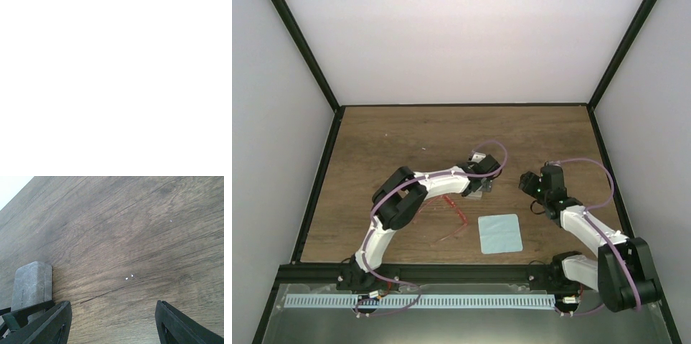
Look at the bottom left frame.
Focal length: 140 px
Operator: Could you estimate how far the case @ (31, 285) is from the camera?
Robot: The camera depth at the case @ (31, 285) is 8.6 in.
Operator: sideways offset the case @ (31, 285) vs gripper
Robot: The arm's lateral step to align the jaws with the case @ (31, 285) is 5.1 in left.
